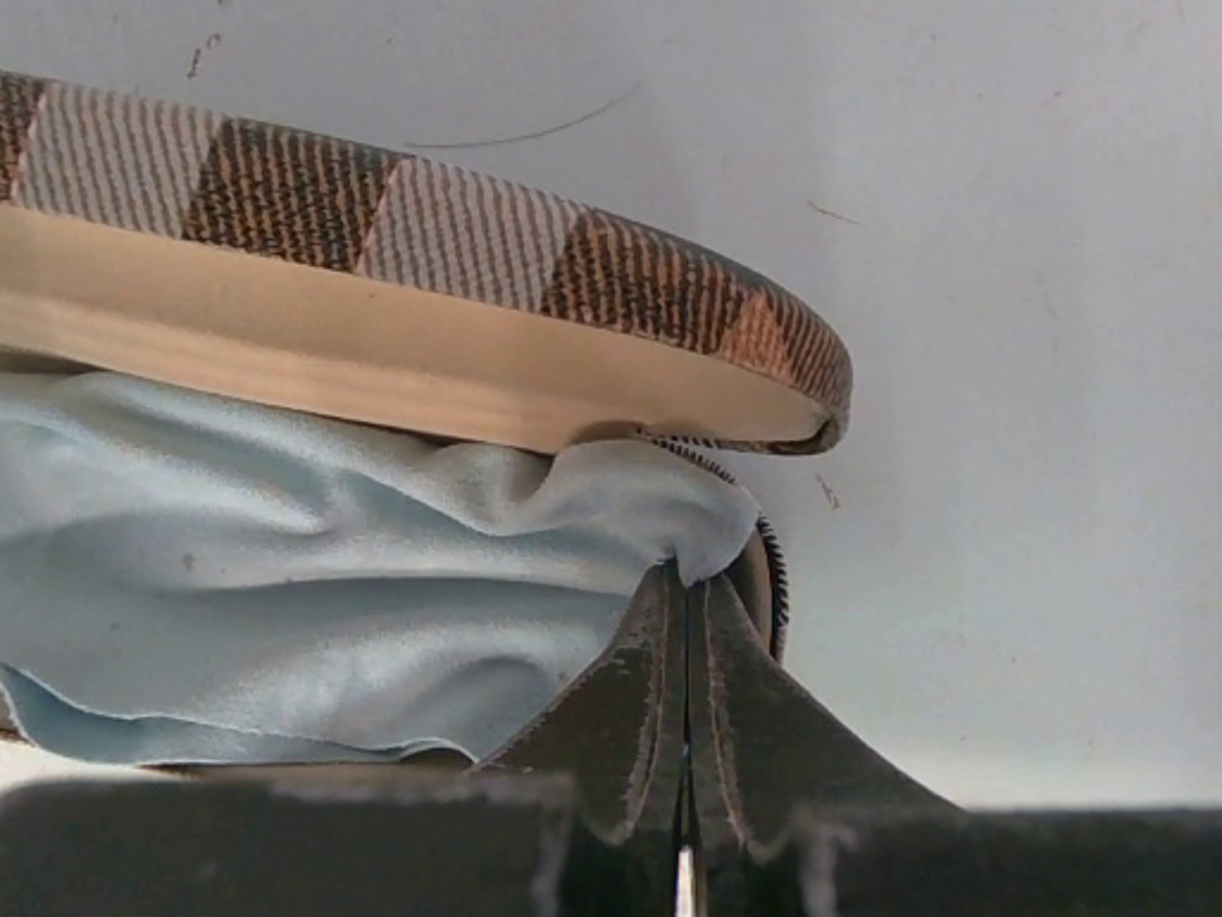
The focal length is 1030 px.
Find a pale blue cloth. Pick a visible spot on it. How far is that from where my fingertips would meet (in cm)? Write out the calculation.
Where the fingertips would meet: at (686, 595), depth ≈ 14.9 cm
Pale blue cloth: at (237, 579), depth ≈ 15.5 cm
Forward = object depth - fingertip depth = 15.5 - 14.9 = 0.6 cm
Right of the fingertips ≈ -6.8 cm
Down from the fingertips ≈ -0.2 cm
Distance = √(forward² + right² + down²) = √(0.6² + (-6.8)² + (-0.2)²) = 6.8 cm
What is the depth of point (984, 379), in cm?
15.1
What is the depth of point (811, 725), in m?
0.090
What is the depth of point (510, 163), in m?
0.157
